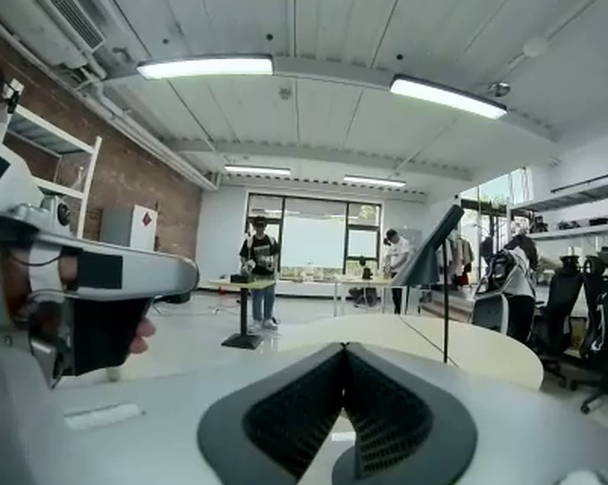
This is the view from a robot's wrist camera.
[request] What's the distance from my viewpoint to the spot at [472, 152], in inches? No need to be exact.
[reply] 99 inches
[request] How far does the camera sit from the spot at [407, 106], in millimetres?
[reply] 1980 millimetres
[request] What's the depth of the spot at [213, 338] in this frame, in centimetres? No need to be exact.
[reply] 236 centimetres
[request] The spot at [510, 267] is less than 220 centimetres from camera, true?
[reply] Yes
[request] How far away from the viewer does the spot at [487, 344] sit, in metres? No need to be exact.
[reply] 0.63 metres
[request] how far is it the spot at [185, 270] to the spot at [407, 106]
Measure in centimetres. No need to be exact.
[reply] 258 centimetres
